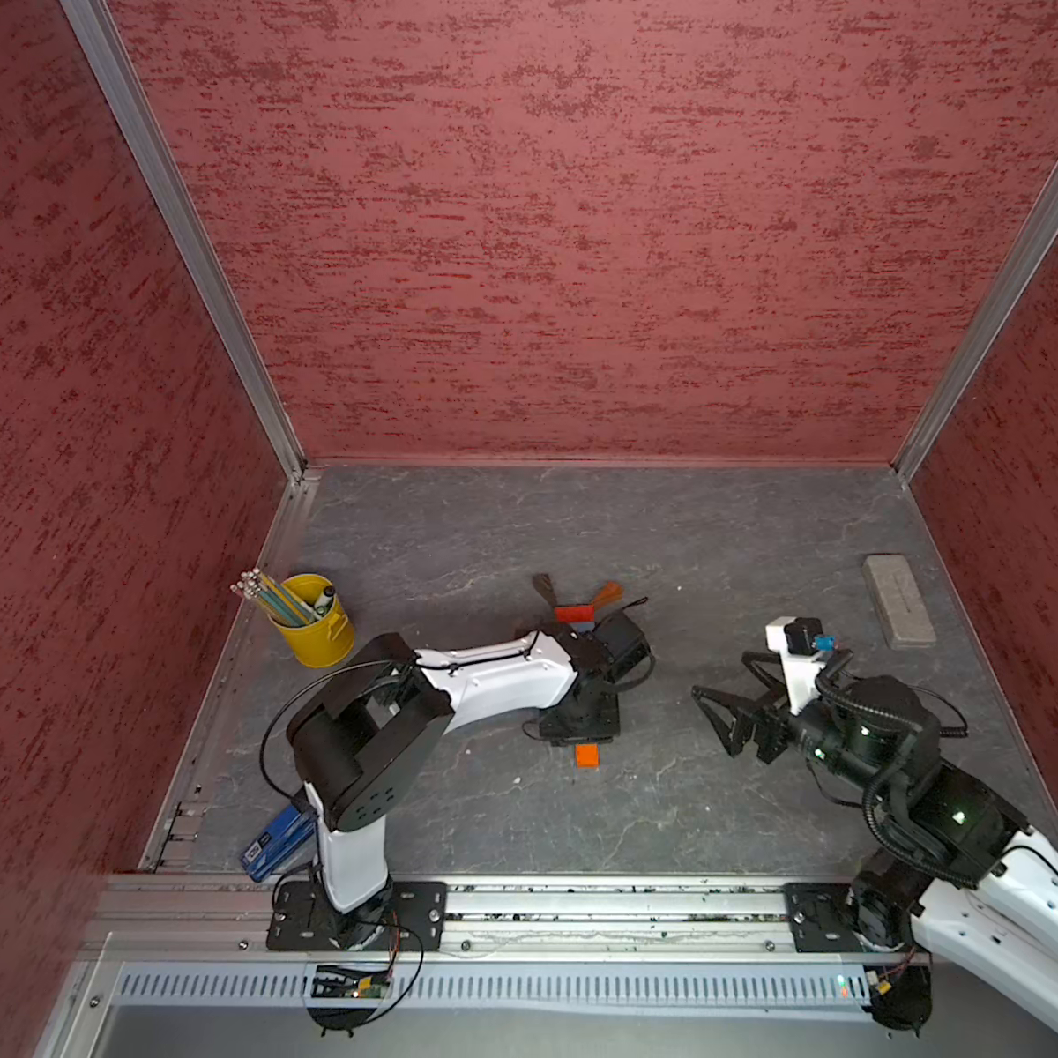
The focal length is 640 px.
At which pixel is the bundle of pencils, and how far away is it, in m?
(280, 600), 0.878 m
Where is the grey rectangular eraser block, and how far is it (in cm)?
(890, 576), 103.7 cm
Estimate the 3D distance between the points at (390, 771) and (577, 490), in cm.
78.4
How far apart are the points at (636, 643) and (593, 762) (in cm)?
22.0
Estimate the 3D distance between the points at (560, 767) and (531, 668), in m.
0.340
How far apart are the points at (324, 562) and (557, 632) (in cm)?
58.7
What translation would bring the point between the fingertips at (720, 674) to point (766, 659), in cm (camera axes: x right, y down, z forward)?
5.4, -1.5, 0.4
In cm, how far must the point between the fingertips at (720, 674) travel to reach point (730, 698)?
7.8
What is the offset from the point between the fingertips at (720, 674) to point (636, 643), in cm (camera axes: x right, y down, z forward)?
-9.6, -3.3, 1.4
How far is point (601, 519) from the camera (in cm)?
115.5
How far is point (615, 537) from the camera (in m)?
1.123
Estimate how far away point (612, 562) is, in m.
1.091
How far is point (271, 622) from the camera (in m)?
0.884
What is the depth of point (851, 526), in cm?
114.2
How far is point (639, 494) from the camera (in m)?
1.195
